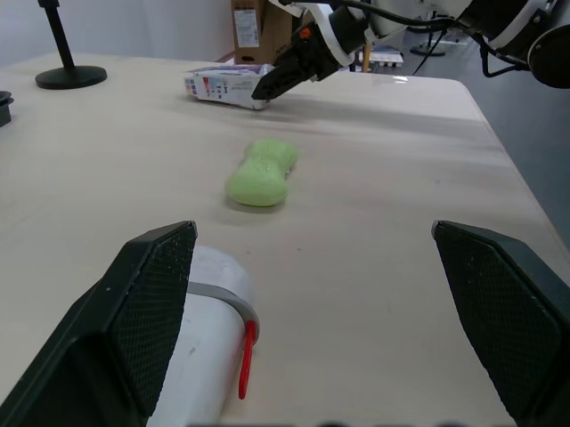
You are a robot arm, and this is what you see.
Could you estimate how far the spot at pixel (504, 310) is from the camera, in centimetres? 7.1 centimetres
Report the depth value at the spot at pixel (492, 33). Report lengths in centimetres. 34.5 centimetres
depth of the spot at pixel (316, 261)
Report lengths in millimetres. 240 millimetres
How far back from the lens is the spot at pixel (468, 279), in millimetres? 85 millimetres
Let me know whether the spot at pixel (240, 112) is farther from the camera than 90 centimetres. no
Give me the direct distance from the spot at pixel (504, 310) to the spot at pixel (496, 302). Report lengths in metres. 0.003 metres
